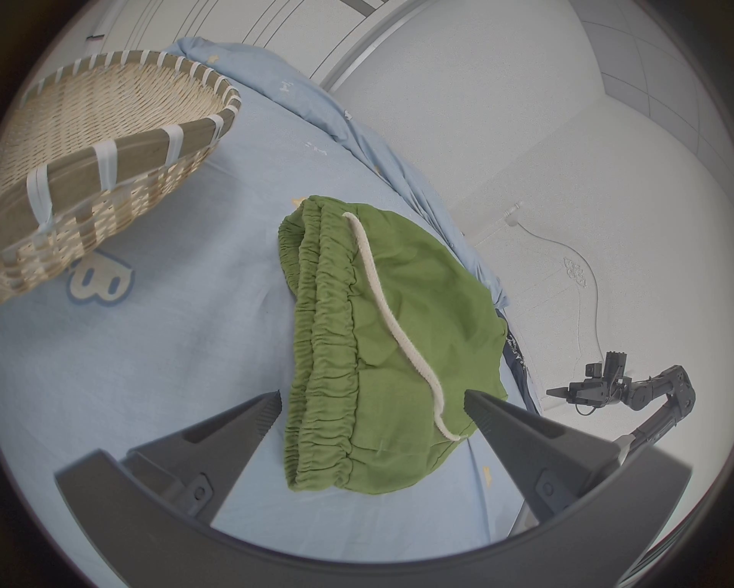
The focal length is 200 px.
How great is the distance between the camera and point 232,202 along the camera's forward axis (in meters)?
0.141

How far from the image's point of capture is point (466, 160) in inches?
57.54

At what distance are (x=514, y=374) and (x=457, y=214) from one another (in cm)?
170.3

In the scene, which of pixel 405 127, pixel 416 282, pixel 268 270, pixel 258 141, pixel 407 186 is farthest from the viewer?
pixel 405 127

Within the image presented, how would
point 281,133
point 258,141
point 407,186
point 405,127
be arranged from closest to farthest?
point 258,141, point 281,133, point 407,186, point 405,127

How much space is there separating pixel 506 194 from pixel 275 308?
2.027 m

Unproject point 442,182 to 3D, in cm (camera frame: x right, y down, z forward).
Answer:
(70.5, -105.4, 162.6)

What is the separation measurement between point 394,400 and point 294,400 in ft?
0.186

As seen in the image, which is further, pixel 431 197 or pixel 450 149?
pixel 450 149

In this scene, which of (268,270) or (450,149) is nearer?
(268,270)

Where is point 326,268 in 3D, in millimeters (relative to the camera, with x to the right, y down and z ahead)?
(-21, -14, 101)

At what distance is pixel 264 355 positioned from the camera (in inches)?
4.21

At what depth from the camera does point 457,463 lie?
0.167 meters

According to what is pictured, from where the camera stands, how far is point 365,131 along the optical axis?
0.522 meters

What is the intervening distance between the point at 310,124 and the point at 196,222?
1.694ft

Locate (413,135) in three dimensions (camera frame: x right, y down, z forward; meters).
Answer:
(0.365, -1.260, 1.284)

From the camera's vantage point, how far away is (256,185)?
6.75 inches

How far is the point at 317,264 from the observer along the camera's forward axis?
0.337ft

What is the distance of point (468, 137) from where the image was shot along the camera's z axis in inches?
50.60

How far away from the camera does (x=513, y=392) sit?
476 mm

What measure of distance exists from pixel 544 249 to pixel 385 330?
1.559 m

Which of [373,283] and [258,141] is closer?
[373,283]

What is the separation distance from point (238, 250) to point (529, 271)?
5.107ft
